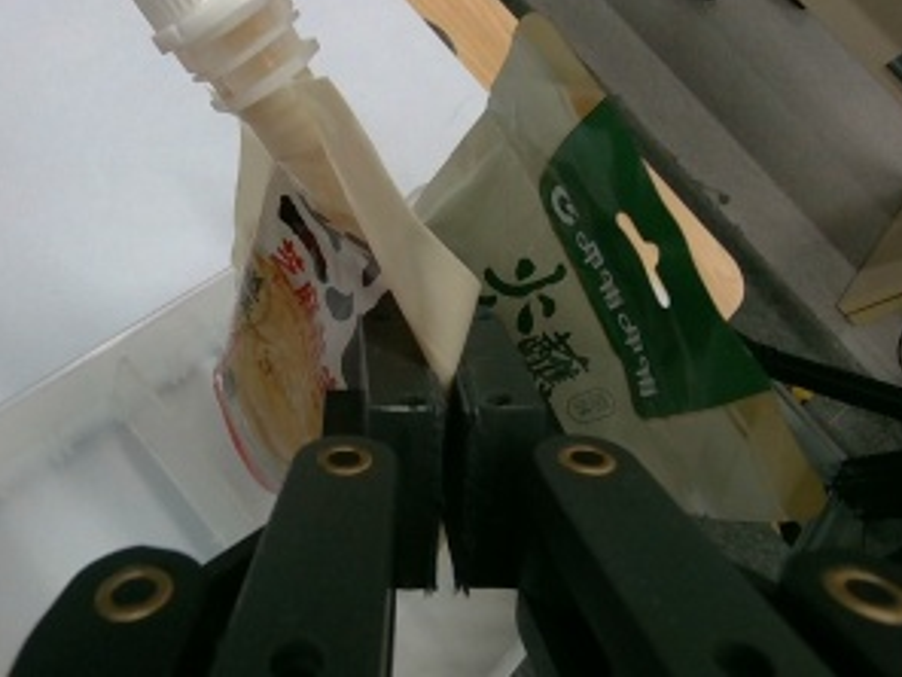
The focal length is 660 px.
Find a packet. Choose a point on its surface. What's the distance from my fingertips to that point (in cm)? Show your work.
Where the fingertips would meet: at (419, 349), depth ≈ 11.2 cm
Packet: at (540, 205), depth ≈ 19.2 cm
Ahead = object depth − fingertip depth = 19.2 − 11.2 = 8.0 cm
Right of the fingertips ≈ 4.1 cm
Down from the fingertips ≈ -3.7 cm
Distance = √(ahead² + right² + down²) = √(8.0² + 4.1² + (-3.7)²) = 9.7 cm
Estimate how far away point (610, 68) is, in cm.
138.8
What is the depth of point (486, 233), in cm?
20.8
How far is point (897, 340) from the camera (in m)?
1.321
